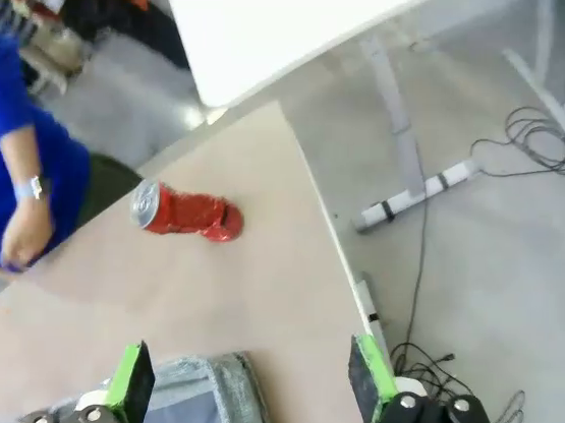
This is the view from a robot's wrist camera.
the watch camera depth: 53.5 cm
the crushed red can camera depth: 34.5 cm
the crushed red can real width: 4.1 cm
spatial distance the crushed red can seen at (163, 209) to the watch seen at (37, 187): 32.7 cm
